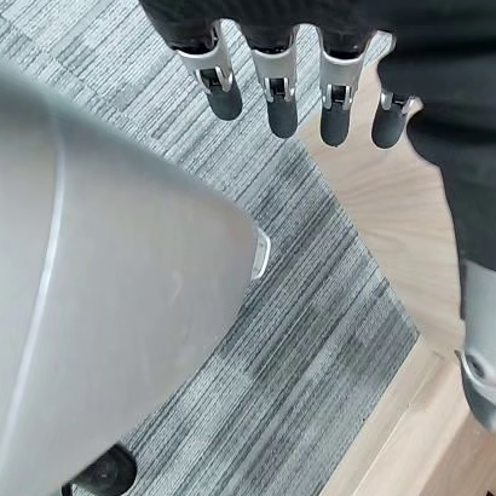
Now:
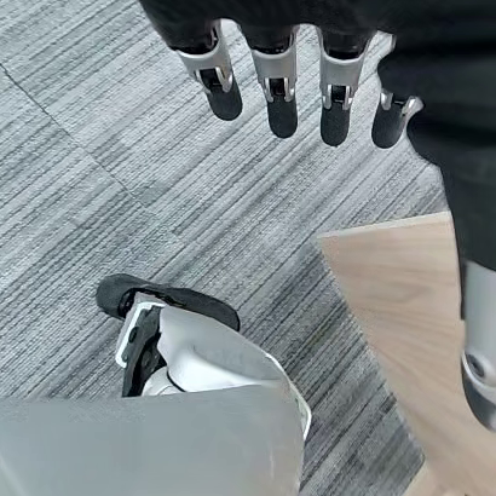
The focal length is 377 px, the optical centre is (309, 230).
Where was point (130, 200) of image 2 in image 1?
[103, 105]
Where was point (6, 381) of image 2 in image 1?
hidden
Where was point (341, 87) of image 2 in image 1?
on the gripper
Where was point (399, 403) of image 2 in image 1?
[392, 288]
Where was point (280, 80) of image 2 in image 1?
on the gripper
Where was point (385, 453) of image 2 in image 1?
[381, 333]
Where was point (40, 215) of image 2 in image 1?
hidden
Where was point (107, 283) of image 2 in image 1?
hidden
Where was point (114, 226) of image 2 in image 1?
hidden
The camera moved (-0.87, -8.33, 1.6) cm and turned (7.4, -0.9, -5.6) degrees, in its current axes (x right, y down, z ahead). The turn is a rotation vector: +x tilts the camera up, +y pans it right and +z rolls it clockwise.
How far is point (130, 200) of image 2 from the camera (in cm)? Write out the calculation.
In image 1: (103, 105)
Lens distortion: small
Corrected for the turn = (103, 105) rotated by (-7.4, 0.9, 5.6) degrees = (128, 140)
Parallax in y = 140 - 200 = -60 px
Pixels from centre = 140 - 230 = -90 px
Depth = (focal length * move down - pixels from centre * move ahead) / parallax = (377 * (-8.33) - (-90) * 1.6) / (-60) = (-3140.41 - (-144)) / (-60) = -2996.41 / (-60) = 49.9 cm
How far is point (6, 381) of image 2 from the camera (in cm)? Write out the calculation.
In image 1: hidden, so can't triangulate
Depth ≈ 45.4 cm
